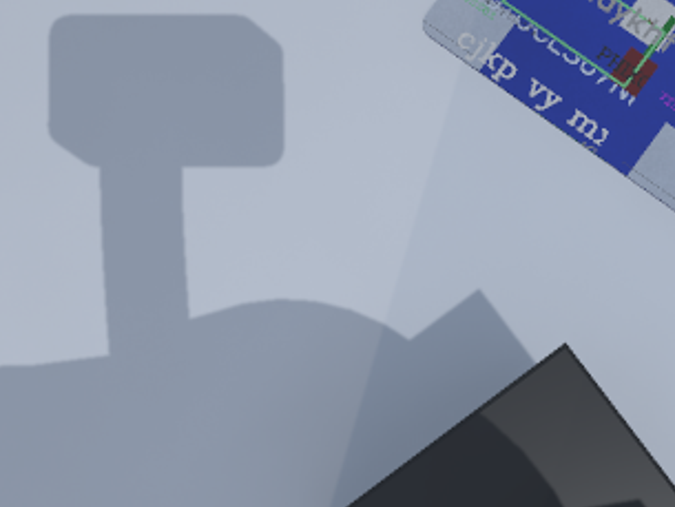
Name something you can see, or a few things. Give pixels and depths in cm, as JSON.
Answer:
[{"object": "card", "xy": [653, 47], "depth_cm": 24.3}]

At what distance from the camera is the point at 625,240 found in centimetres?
23.7

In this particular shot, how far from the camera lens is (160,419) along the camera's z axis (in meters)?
0.242

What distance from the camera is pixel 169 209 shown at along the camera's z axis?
24.9cm

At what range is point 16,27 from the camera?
260mm

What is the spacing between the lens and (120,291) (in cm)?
24.7
